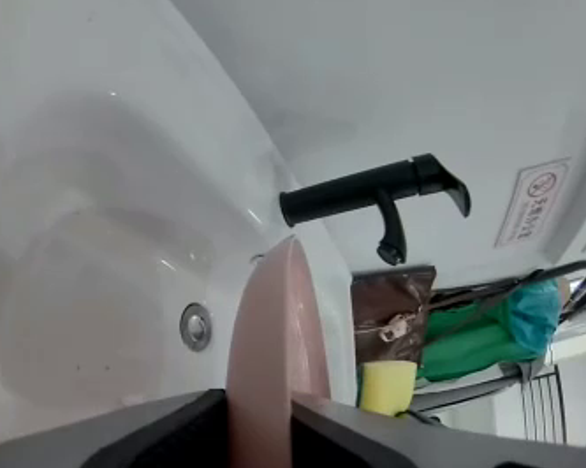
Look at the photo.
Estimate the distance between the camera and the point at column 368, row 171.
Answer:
Looks like 29.5cm.
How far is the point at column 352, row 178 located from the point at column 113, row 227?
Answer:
The distance is about 25.1cm.
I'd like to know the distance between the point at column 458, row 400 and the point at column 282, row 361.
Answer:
Best guess: 99.4cm.
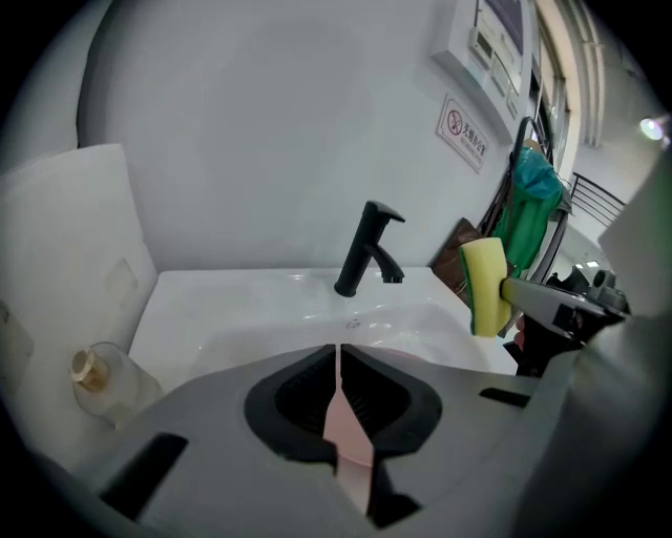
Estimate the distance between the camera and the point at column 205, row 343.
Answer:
Looks like 16.8cm.
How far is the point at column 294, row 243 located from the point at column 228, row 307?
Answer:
The distance is about 17.2cm.
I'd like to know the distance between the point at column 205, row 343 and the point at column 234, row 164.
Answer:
Best guess: 26.5cm.
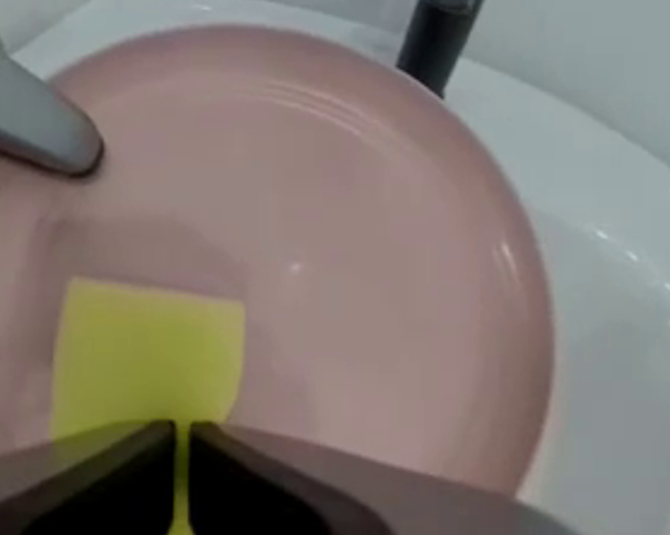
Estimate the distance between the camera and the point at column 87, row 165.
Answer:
Looks like 11.6cm.
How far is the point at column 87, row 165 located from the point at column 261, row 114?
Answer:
The distance is about 8.1cm.
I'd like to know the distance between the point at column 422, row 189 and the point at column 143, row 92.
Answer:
Best guess: 13.8cm.
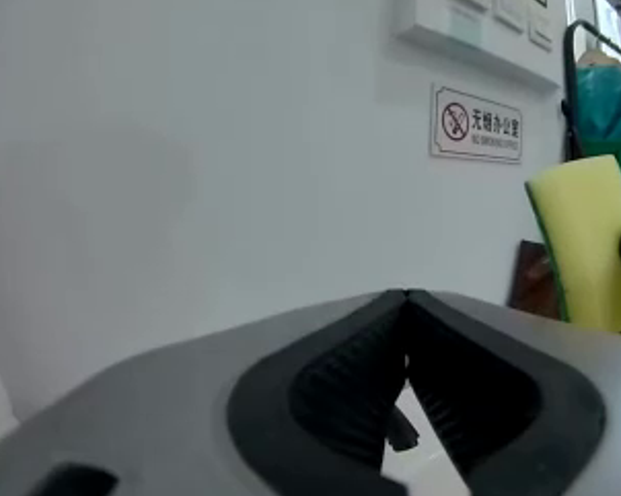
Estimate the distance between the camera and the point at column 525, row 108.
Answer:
Looks like 48.8cm.
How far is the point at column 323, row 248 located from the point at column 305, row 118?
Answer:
The distance is about 16.3cm.
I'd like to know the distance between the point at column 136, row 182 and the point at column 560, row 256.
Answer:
Best guess: 35.9cm.
